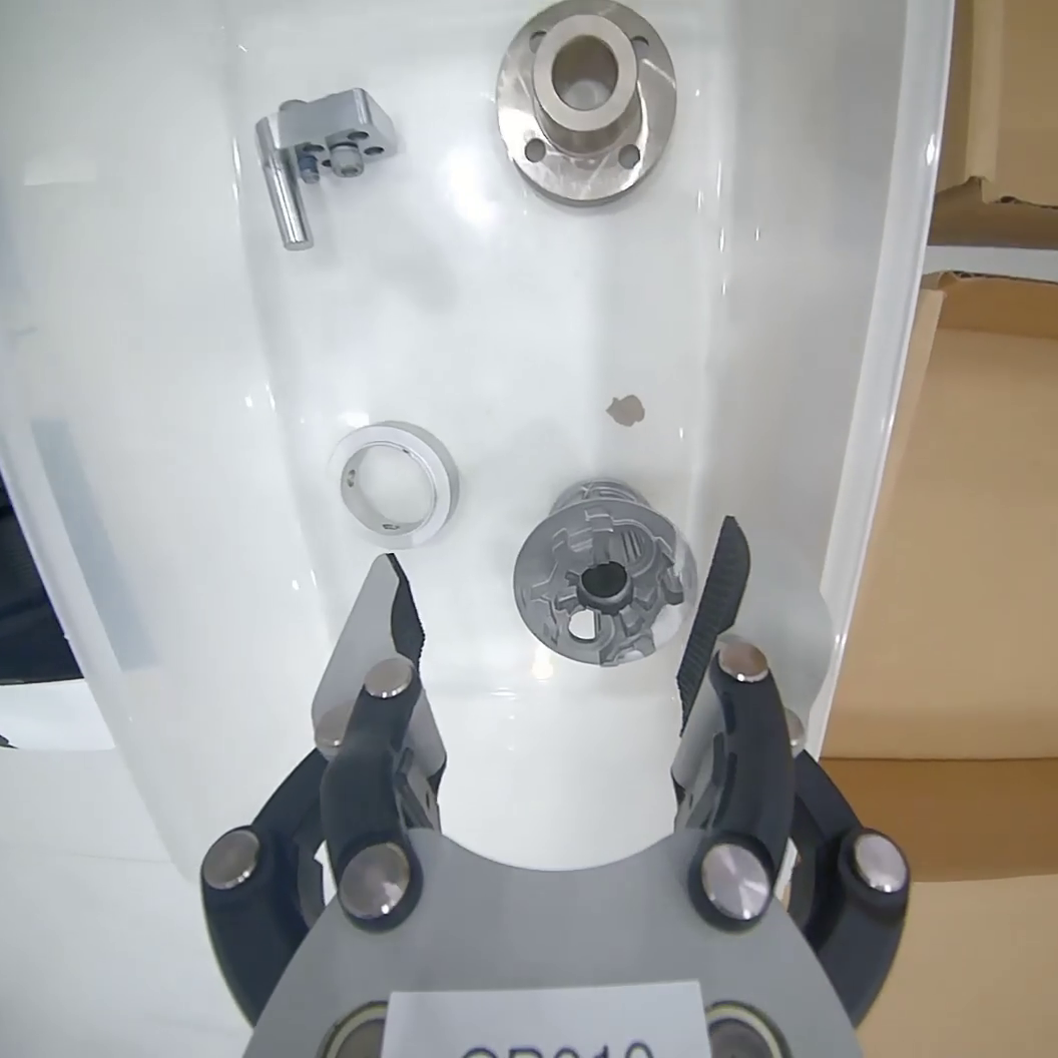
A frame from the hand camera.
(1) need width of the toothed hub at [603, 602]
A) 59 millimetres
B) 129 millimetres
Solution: A)
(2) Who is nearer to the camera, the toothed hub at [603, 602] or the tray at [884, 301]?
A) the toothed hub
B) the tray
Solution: B)
